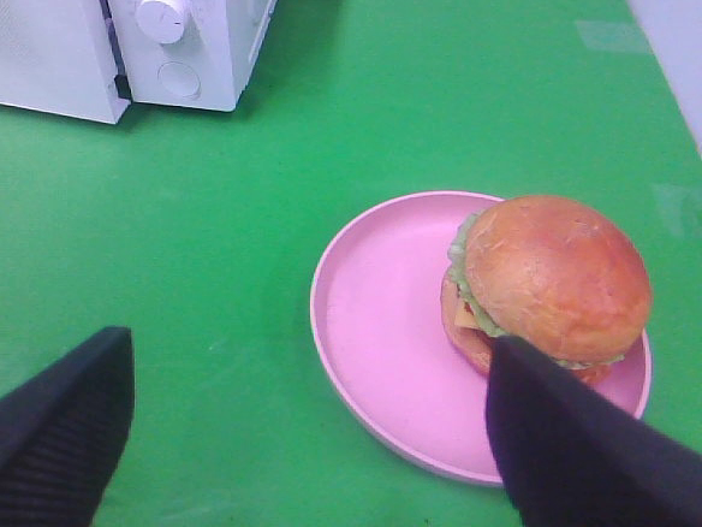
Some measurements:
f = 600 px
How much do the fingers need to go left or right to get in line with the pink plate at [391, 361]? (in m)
0.051 m to the right
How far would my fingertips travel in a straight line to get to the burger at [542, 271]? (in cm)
22.3 cm
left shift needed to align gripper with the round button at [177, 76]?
Yes
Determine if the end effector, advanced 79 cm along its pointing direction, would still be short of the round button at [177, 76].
No
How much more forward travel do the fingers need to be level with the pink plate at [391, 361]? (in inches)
8.7 in
